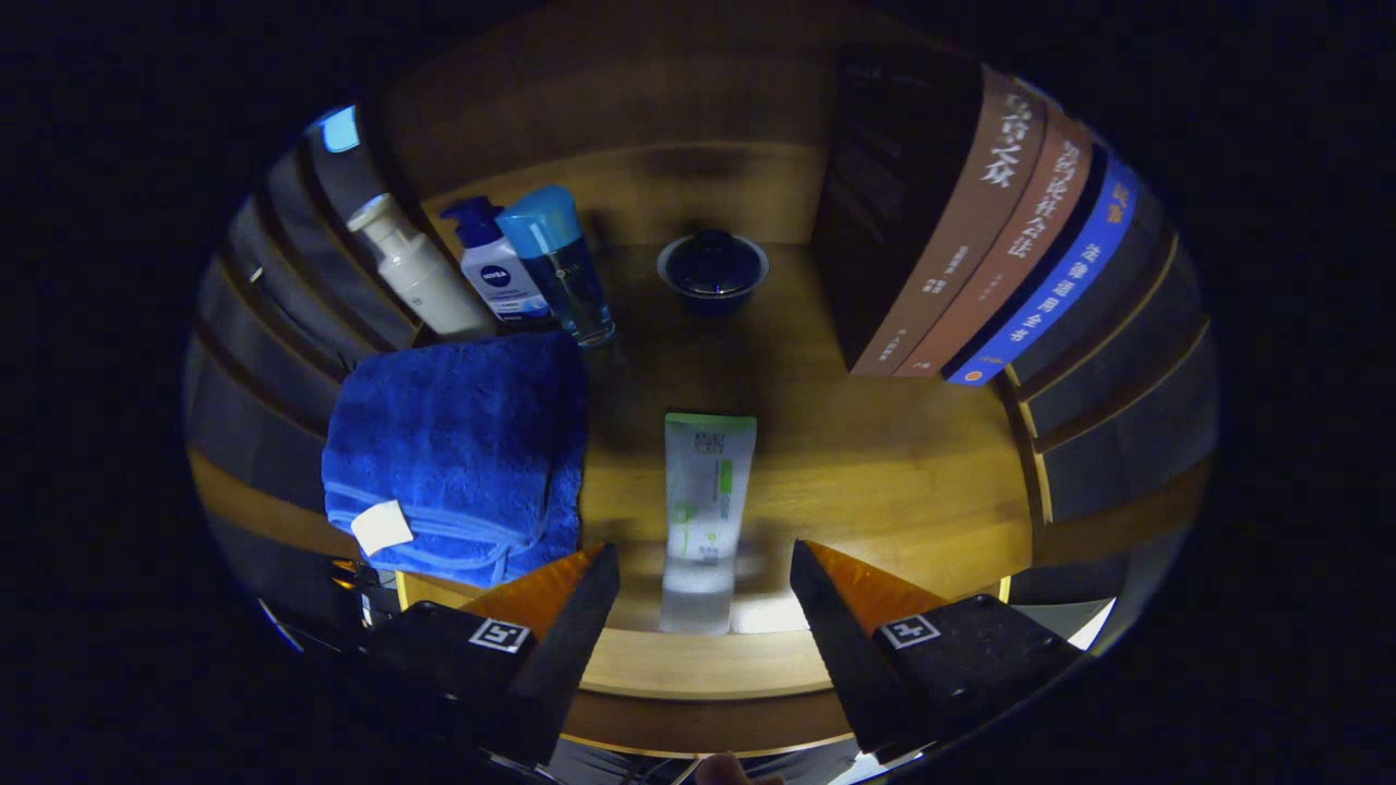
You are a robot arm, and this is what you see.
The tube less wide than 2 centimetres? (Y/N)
N.

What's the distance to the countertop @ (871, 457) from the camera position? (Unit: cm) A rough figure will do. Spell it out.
Twenty-one centimetres.

